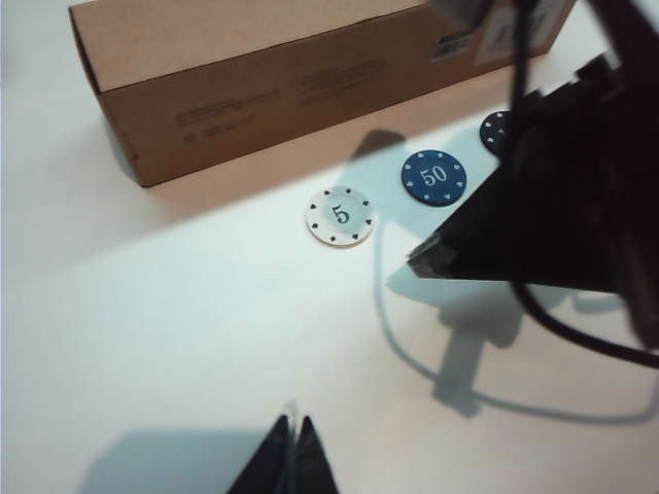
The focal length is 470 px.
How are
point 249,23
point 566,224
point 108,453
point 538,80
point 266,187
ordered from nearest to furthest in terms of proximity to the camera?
1. point 566,224
2. point 108,453
3. point 249,23
4. point 266,187
5. point 538,80

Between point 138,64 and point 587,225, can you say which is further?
point 138,64

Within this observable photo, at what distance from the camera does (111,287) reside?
227mm

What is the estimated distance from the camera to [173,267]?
235 millimetres

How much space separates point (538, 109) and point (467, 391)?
12.8 centimetres

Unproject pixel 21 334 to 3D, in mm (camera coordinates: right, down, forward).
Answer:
(-145, 40, 214)

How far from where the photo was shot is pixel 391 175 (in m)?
0.272

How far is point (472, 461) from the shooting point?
0.669 ft

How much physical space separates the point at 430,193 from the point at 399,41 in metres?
0.084

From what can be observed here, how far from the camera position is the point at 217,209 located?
0.252 metres

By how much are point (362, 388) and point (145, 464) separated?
0.316 ft

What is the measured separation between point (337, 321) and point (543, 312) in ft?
0.339

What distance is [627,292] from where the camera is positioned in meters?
0.112

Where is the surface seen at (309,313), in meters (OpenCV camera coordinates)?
(-0.014, 0.032, 0.229)

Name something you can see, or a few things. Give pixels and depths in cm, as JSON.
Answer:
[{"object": "black chip", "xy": [496, 130], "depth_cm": 29.3}, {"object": "white chip", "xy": [340, 216], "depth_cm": 25.5}]

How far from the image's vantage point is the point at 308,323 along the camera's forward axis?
22.7cm

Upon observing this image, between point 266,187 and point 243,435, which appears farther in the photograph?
point 266,187

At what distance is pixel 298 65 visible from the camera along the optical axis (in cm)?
23.5
